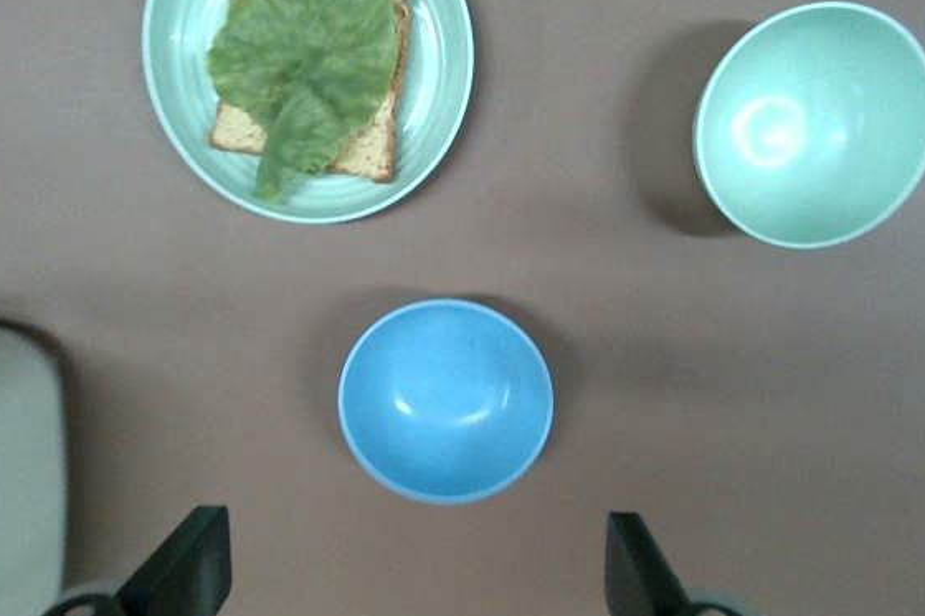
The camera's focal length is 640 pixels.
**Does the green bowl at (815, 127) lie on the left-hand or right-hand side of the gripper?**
right

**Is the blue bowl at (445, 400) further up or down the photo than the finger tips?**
up

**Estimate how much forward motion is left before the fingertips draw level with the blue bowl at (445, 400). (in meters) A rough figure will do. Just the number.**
0.29

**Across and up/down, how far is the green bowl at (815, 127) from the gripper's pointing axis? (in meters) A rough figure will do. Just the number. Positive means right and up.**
(0.23, 0.15)

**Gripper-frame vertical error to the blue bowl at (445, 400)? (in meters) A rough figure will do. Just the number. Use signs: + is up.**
-0.03

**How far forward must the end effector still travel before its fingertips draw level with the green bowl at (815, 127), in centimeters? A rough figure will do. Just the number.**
25

